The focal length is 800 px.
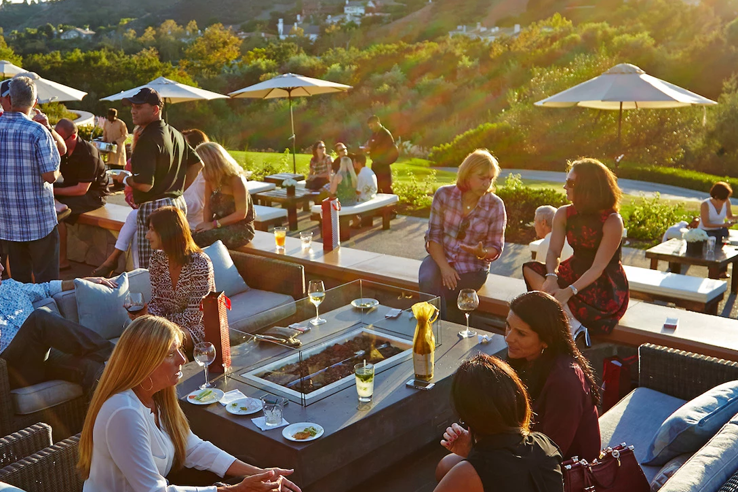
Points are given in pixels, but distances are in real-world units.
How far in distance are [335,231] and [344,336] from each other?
2.44m

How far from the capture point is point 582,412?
319 cm

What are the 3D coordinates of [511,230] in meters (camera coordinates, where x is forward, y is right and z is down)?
(11.38, 1.98, -0.22)

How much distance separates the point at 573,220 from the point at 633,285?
2.58 m

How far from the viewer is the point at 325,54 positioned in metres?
43.0

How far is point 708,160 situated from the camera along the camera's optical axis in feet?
80.7

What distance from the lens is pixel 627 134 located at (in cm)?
2474

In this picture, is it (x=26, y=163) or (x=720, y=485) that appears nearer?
(x=720, y=485)

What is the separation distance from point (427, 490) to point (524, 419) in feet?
6.04

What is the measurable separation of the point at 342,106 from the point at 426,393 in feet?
101

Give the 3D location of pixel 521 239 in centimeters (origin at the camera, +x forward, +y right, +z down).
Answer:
(1123, 210, -9)

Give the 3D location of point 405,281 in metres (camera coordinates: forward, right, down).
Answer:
(5.91, 0.26, 0.26)

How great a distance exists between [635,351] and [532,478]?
268cm

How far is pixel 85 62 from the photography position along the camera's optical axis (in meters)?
35.3

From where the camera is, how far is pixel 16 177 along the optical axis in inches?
233

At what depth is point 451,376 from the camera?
14.1ft

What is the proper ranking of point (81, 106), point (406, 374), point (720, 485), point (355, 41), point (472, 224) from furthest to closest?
point (355, 41) → point (81, 106) → point (472, 224) → point (406, 374) → point (720, 485)

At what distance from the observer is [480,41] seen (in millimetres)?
38832

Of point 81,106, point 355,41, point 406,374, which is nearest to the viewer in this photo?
point 406,374

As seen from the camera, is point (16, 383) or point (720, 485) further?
point (16, 383)

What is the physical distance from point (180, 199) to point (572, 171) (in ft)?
9.82

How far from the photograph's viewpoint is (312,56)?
143 feet

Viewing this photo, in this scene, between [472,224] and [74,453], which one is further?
[472,224]
